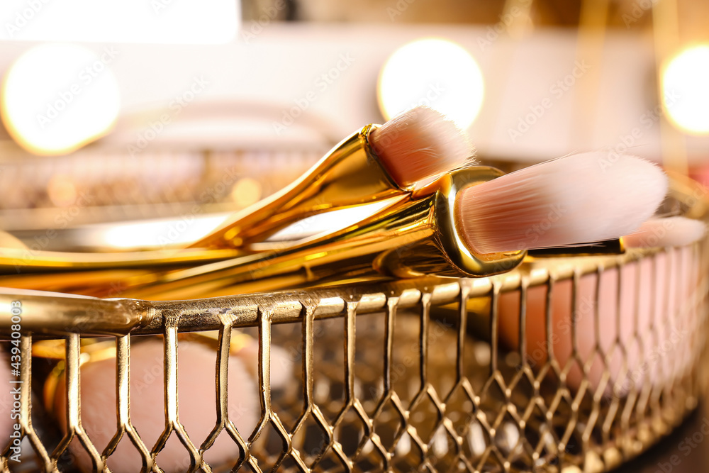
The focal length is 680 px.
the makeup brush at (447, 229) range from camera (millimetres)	105
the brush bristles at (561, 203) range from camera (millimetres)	102
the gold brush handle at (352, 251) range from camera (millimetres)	120
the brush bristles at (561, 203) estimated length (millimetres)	33
